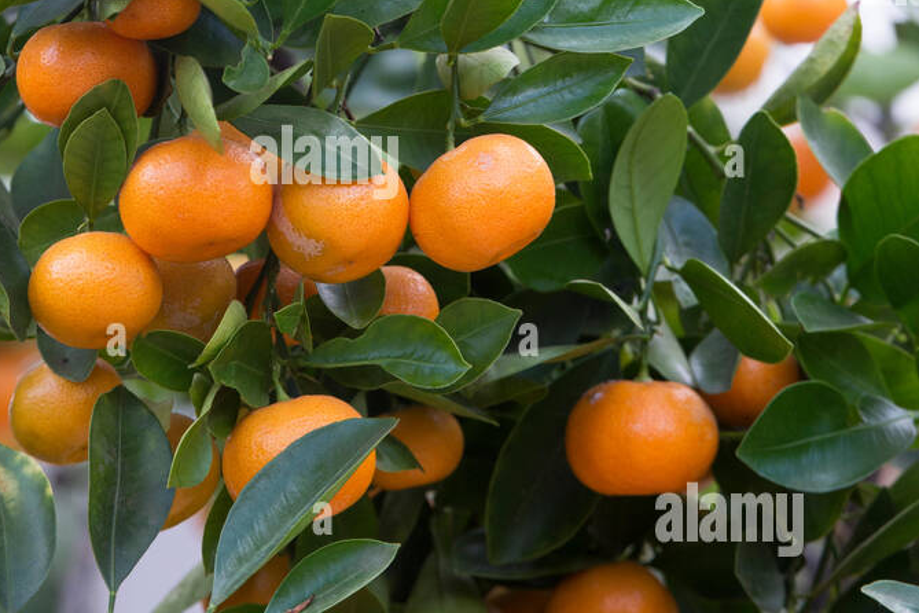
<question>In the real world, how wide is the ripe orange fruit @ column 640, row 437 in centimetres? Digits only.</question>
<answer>4.0</answer>
